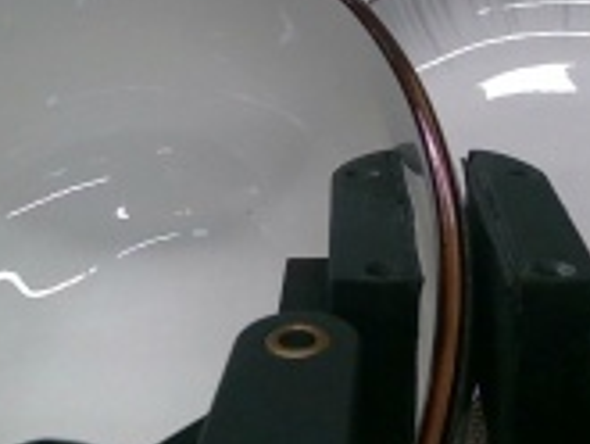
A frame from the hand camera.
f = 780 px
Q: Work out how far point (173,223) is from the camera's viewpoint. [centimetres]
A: Around 18 centimetres.
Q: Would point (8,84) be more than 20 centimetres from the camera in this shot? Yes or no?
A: No.
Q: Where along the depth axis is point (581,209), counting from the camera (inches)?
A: Around 9 inches.
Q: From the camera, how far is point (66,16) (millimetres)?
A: Around 166 millimetres.
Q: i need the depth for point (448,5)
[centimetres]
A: Around 28 centimetres.
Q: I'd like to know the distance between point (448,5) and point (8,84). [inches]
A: Around 7 inches.
